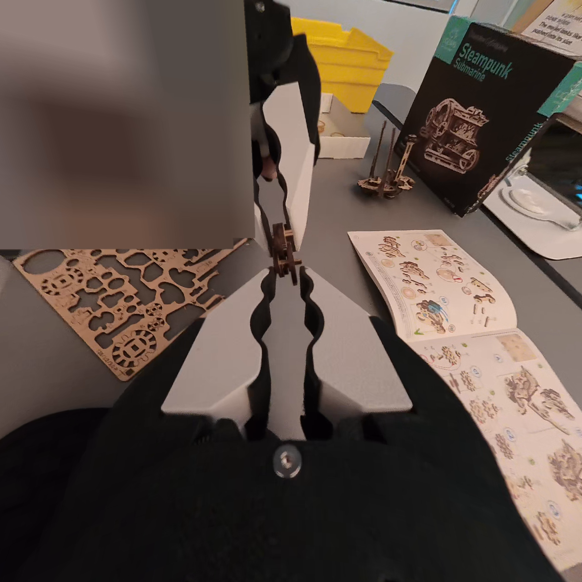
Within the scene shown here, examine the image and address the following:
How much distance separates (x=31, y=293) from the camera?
207 mm

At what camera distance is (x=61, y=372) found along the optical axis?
176mm

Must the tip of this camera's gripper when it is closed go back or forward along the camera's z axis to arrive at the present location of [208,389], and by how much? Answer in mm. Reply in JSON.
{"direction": "back", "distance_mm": 84}

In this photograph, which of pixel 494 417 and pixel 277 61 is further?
pixel 494 417

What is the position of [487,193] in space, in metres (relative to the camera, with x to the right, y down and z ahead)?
(0.268, -0.133, 0.333)

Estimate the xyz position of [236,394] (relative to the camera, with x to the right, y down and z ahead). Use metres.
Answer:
(-0.015, 0.028, 0.067)

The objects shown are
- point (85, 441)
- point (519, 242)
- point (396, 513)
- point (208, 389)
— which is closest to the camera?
point (396, 513)

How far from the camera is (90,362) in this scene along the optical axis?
0.18 m

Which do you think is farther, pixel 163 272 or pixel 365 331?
pixel 163 272

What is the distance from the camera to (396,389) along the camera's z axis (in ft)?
0.23

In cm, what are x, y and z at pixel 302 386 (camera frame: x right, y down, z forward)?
(0.9, 7.6, 19.4)

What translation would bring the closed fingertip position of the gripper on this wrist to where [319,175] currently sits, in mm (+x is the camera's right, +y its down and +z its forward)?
(46, -165, 223)

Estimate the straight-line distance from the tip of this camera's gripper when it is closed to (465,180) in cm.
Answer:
33.7

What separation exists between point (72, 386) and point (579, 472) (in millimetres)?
376

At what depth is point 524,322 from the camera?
0.859 feet

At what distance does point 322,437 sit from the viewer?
0.574 feet

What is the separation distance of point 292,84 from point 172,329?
0.20m

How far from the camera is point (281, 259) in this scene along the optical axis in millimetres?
141

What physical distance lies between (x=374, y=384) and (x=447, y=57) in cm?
47.3

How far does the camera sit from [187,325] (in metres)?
0.21

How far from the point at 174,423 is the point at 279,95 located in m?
0.18

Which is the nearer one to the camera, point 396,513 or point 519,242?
point 396,513

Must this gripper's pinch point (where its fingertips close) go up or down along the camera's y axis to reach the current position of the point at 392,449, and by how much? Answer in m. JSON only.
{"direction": "down", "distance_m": 0.047}

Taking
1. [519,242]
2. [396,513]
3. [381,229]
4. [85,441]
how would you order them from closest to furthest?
[396,513], [85,441], [381,229], [519,242]

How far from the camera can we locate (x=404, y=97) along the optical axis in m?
0.65

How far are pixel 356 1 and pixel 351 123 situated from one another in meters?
2.74

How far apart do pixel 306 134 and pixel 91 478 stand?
17.4 cm
